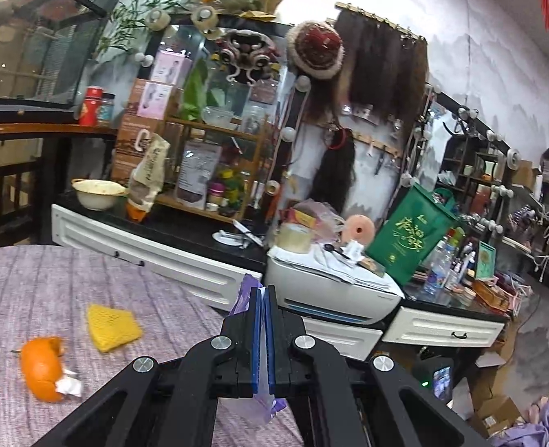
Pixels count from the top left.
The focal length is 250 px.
Q: Based on this photo, what's the distance between the surface at 345,101 and the surface at 388,296? Use centimetres.
A: 75.4 centimetres
Q: Based on this photo, what's the distance between the surface at 354,207 and the surface at 383,220? Use centimetres.
A: 16.0 centimetres
Q: Based on this photo, what's the distance between the surface at 137,263 and the surface at 110,295? Use centimetres.
A: 28.4 centimetres
